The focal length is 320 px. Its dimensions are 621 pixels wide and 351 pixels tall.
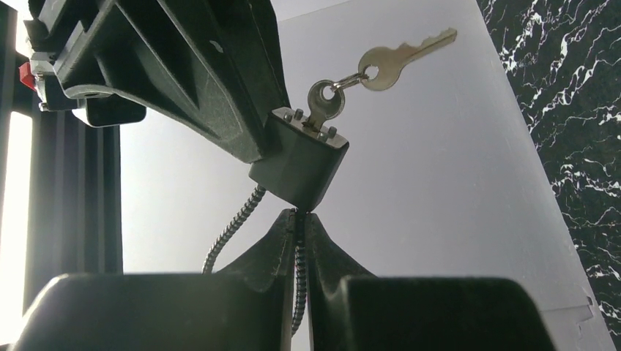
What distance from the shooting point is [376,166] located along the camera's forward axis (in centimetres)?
70.6

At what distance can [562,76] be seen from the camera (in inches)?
19.52

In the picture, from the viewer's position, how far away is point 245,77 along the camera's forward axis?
5.31 inches

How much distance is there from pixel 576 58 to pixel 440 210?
334 millimetres

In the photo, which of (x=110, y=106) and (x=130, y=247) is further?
(x=130, y=247)

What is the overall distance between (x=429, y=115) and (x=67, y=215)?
6.705 feet

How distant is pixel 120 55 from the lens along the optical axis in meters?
0.146

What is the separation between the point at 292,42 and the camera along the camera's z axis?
2.698ft

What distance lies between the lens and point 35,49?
0.146 m

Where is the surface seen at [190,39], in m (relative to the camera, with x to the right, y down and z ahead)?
(-0.041, -0.050, 0.112)

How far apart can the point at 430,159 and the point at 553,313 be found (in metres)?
0.361

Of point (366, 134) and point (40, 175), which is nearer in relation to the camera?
point (366, 134)

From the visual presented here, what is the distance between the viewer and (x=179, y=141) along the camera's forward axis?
2.698 feet

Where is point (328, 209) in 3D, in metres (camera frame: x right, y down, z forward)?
(0.053, 0.069, 0.707)

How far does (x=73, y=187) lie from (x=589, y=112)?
233.3 cm

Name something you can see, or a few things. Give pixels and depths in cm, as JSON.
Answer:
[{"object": "flat silvery key", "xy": [324, 102], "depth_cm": 13.4}]

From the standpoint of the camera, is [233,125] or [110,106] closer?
[233,125]

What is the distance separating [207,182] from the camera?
779 mm
